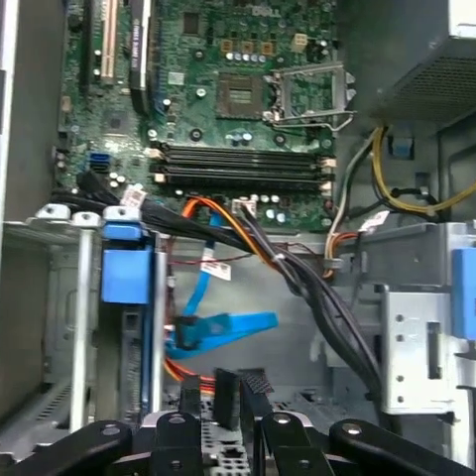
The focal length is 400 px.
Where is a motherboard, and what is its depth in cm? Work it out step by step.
Pixel: (209, 98)
Opposite edges: (62, 94), (350, 118)
Span in pixels = √((350 − 62)² + (118 − 94)²) = 289 px
Physical span ≈ 25.0 cm
Depth = focal length × physical span ÷ span in pixels = 400 × 25.0 ÷ 289 = 34.6 cm
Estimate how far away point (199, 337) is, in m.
0.245
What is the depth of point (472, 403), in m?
0.200
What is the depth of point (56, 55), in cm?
32.3
